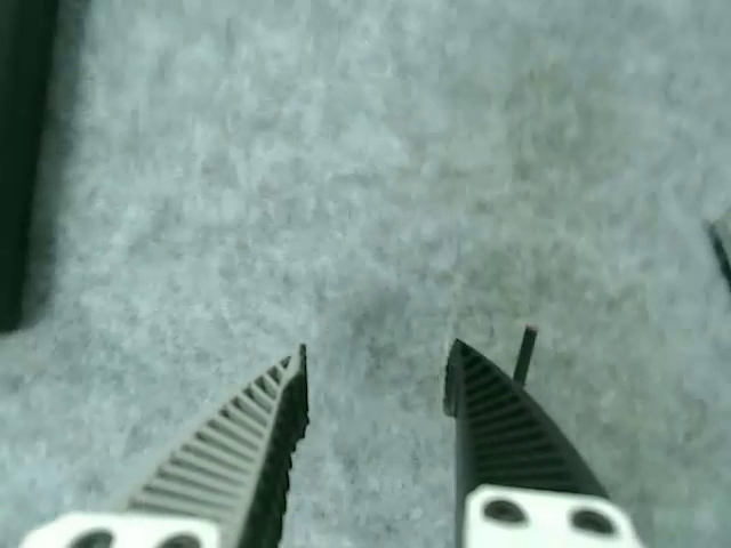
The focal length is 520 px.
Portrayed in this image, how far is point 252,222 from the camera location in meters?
0.15

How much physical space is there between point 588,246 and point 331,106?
0.09 meters

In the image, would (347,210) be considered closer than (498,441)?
No

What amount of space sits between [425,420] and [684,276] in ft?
0.29

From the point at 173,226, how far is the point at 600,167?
12.7 centimetres

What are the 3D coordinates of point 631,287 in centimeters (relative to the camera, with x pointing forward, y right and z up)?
(15.5, 8.3, -0.6)

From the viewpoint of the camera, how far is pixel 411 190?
6.01 inches

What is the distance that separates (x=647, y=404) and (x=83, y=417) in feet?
0.53

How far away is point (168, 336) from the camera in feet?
0.48

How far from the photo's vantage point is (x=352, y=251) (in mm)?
150

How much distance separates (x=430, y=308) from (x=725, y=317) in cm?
9.0

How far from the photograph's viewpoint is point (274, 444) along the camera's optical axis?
0.09m

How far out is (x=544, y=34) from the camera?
0.16 metres

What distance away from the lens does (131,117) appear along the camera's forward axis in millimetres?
150

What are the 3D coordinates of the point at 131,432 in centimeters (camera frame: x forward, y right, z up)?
(14.5, -6.2, -4.6)

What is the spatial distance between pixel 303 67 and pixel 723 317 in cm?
14.6

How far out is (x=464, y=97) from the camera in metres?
0.15

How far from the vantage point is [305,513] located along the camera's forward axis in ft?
0.48

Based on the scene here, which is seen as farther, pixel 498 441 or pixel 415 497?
pixel 415 497

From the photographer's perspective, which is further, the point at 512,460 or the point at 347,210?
the point at 347,210

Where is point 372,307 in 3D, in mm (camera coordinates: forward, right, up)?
(150, 6, -12)
